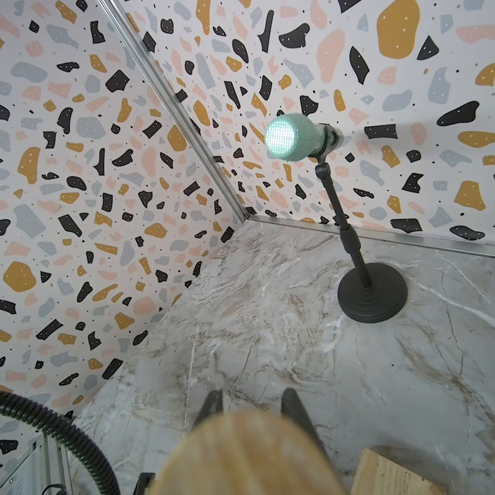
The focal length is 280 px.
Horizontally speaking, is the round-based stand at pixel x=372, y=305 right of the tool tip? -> yes
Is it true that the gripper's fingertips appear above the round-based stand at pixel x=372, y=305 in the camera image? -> no
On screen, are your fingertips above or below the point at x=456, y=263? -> below
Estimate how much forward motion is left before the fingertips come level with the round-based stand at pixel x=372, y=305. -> around 31.3 cm
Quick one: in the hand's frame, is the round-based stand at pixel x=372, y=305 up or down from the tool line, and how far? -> 20.2 cm down
